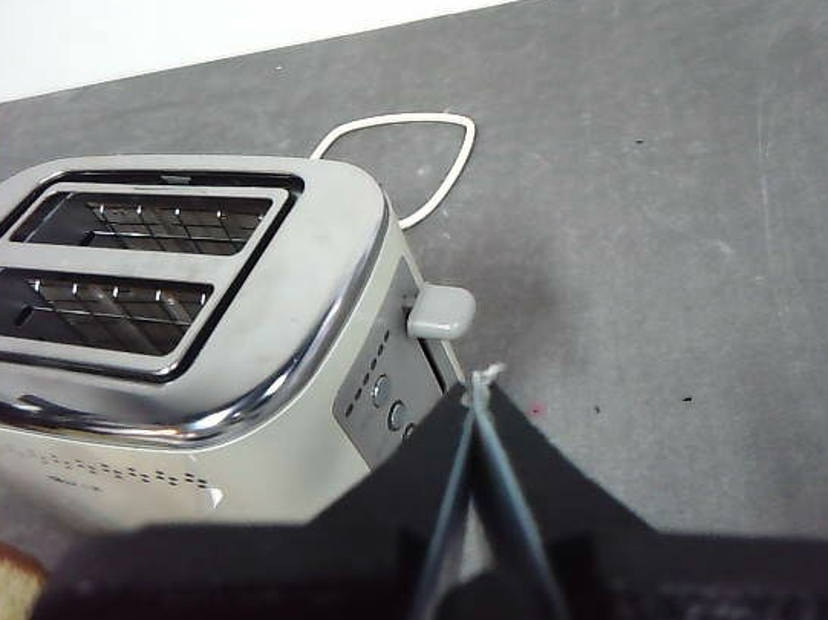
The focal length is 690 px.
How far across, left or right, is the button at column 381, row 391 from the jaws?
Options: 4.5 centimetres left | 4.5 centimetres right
4.5 centimetres left
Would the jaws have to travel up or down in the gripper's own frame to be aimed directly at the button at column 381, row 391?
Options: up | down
down
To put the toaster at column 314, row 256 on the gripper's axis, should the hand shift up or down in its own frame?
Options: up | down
down
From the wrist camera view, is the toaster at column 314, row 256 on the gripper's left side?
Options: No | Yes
Yes
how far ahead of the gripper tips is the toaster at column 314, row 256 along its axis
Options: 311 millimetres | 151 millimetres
151 millimetres
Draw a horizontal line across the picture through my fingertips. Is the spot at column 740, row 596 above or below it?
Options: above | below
below
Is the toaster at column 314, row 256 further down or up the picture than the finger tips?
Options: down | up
up
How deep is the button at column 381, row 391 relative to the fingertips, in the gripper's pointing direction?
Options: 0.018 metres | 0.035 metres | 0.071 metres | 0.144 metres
0.144 metres
